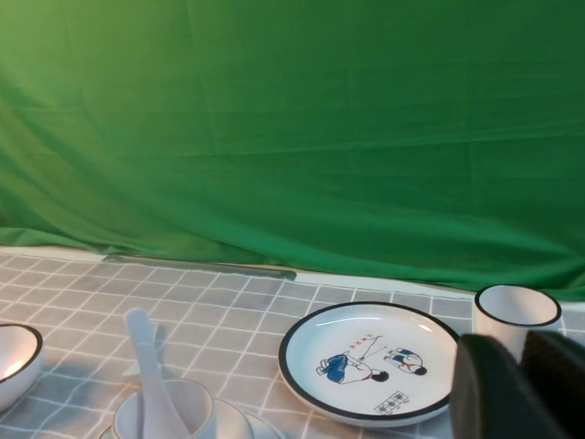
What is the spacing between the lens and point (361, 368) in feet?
1.83

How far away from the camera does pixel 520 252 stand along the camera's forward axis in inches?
26.42

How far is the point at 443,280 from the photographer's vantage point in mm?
703

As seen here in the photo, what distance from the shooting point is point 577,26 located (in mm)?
569

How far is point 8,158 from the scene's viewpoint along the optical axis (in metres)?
0.84

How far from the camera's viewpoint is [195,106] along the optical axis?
0.73 m

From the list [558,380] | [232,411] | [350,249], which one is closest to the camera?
[558,380]

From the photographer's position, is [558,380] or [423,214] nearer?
[558,380]

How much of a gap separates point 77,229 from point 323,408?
1.770ft

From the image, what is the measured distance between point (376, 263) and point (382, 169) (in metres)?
0.13

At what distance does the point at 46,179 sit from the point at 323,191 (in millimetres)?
426

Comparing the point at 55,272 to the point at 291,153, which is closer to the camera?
the point at 291,153

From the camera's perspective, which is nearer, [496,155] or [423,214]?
[496,155]

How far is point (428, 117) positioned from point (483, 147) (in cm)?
7.3

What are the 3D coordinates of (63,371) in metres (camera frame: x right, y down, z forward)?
(-0.242, 0.160, 0.590)

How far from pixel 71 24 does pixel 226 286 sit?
1.304ft

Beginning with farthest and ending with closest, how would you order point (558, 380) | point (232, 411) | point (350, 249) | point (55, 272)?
point (55, 272) → point (350, 249) → point (232, 411) → point (558, 380)

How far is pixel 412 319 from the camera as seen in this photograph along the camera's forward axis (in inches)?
24.05

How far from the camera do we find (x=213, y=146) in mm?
739

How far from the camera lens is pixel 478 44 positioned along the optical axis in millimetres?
603

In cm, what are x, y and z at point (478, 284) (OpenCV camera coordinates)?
(23.4, 8.2, 68.8)

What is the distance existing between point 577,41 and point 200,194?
1.610ft

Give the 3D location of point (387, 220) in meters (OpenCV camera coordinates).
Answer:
(0.122, 0.001, 0.706)
